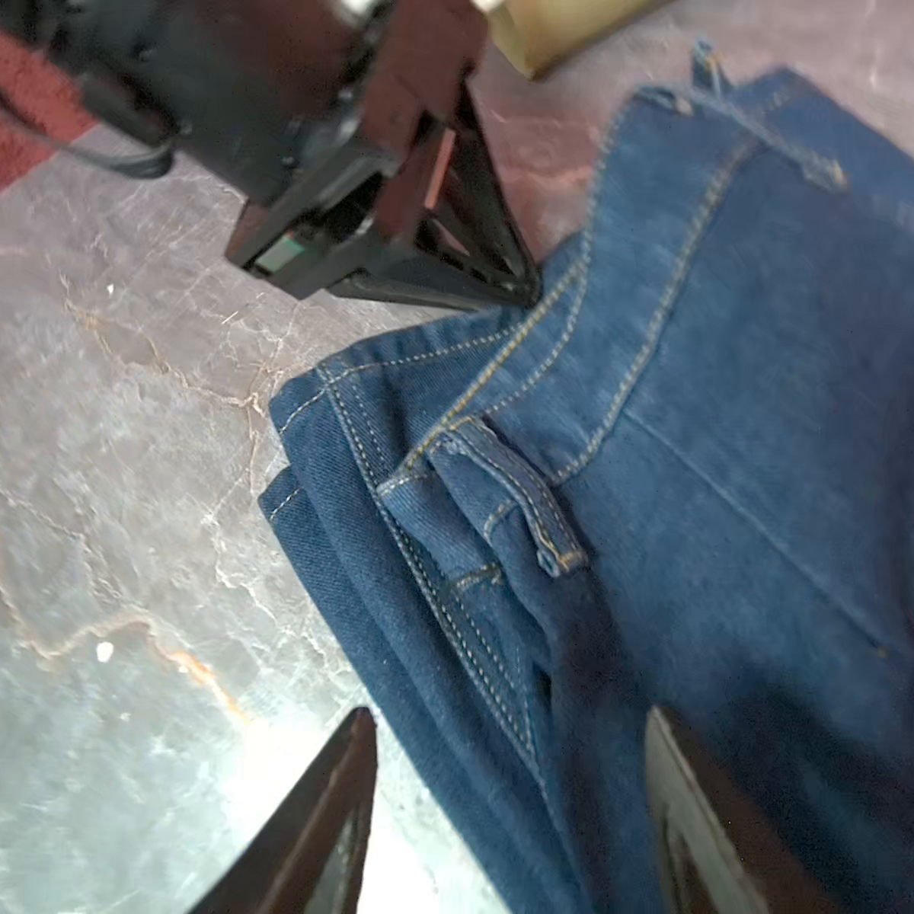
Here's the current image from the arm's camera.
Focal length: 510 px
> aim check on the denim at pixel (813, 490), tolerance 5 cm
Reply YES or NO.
NO
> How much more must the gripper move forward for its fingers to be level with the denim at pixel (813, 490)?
5.4 cm
